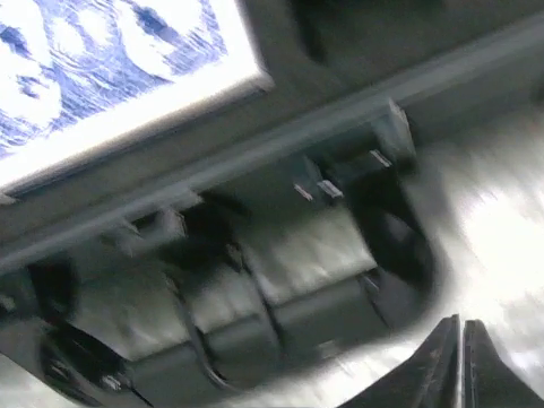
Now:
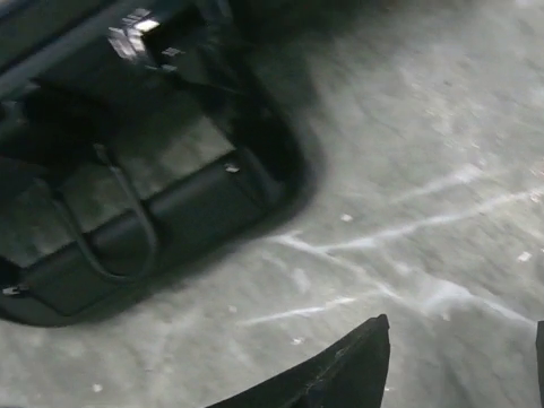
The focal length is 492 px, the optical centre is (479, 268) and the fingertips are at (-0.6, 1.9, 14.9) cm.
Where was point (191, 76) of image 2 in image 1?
[355, 199]
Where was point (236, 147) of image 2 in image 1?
[378, 264]
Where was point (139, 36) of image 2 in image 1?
[316, 162]
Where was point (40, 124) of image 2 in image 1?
[194, 237]
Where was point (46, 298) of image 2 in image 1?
[146, 395]
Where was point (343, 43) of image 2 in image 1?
[480, 161]
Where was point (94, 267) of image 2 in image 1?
[206, 369]
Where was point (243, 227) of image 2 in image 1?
[364, 342]
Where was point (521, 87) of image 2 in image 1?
out of view
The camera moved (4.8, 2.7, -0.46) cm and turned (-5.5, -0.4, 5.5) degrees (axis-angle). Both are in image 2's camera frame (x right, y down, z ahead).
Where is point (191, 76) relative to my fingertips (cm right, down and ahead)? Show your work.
Match in image 1: (355, 199)
Lens distortion: small
With the camera's turn undone = (355, 199) rotated by (5.5, 0.4, -5.5) degrees = (348, 163)
Parallax in x = 348 - 191 = 157 px
Pixels from centre = 348 - 479 = -131 px
Depth = (focal length * move right - pixels from centre * move ahead) / parallax = (492 * 4.8 - (-131) * (-0.46)) / 157 = (2361.6 - 60.26) / 157 = 2301.34 / 157 = 14.7 cm
Right of the camera = (x - centre x) * depth / focal length = (191 - 479) * 14.7 / 492 = -8.6 cm
Down from the camera = (y - centre y) * depth / focal length = (76 - 268) * 14.7 / 492 = -5.7 cm
From the fingertips = (right, down, depth) - fingertips = (-8.6, -5.7, 14.7) - (-0.6, 1.9, 14.9) = (-8.0, -7.6, -0.2) cm
Between the fingers? no
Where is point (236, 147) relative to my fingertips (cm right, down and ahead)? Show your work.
Match in image 1: (378, 264)
Lens distortion: small
With the camera's turn undone = (378, 264) rotated by (5.5, 0.4, -5.5) degrees = (379, 226)
Parallax in x = 379 - 236 = 143 px
Pixels from centre = 379 - 479 = -100 px
Depth = (focal length * move right - pixels from centre * move ahead) / parallax = (492 * 4.8 - (-100) * (-0.46)) / 143 = (2361.6 - 46) / 143 = 2315.6 / 143 = 16.2 cm
Right of the camera = (x - centre x) * depth / focal length = (236 - 479) * 16.2 / 492 = -8.0 cm
Down from the camera = (y - centre y) * depth / focal length = (147 - 268) * 16.2 / 492 = -4.0 cm
From the fingertips = (right, down, depth) - fingertips = (-8.0, -4.0, 16.2) - (-0.6, 1.9, 14.9) = (-7.4, -5.9, 1.3) cm
Between the fingers? no
